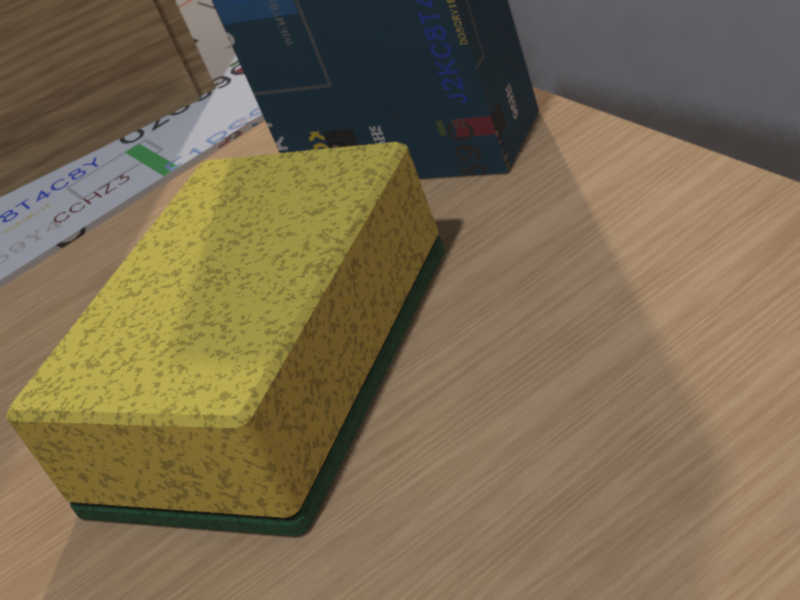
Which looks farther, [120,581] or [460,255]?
[460,255]

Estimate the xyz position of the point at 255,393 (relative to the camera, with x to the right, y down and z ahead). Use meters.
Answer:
(-0.033, 0.021, 0.263)

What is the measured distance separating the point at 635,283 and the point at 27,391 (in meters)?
0.164

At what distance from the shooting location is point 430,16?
35.0 centimetres

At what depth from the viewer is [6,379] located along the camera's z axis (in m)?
0.380

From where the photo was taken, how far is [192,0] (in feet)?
2.003

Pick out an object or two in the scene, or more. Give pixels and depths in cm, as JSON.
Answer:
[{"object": "sponge", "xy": [237, 344], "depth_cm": 28.0}]

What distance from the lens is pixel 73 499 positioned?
1.000 feet

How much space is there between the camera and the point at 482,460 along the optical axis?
0.922 ft

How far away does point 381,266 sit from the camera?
0.317 meters

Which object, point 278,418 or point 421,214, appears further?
point 421,214

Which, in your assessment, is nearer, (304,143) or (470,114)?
(470,114)

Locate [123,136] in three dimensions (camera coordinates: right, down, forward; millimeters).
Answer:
(-120, -71, 498)

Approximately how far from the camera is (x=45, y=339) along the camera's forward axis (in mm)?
392

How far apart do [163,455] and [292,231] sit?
0.239 ft

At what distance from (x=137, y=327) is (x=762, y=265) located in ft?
0.543

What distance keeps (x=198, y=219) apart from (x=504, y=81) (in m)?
0.113

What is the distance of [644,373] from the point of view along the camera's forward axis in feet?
0.940
